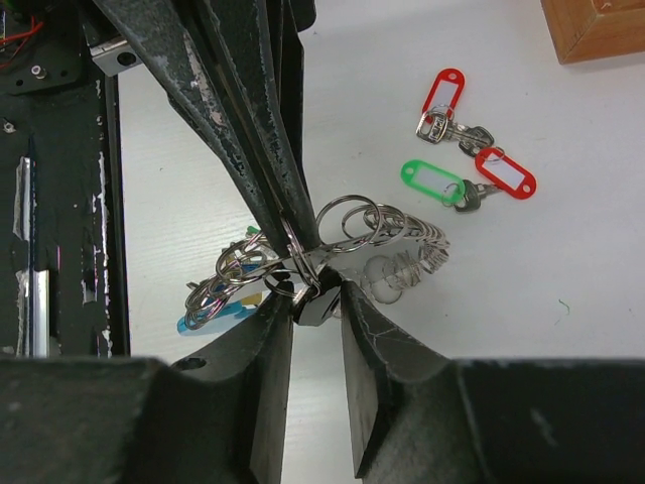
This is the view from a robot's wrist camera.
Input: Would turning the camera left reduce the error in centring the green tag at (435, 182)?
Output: No.
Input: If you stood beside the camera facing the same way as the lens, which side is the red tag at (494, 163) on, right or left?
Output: Right.
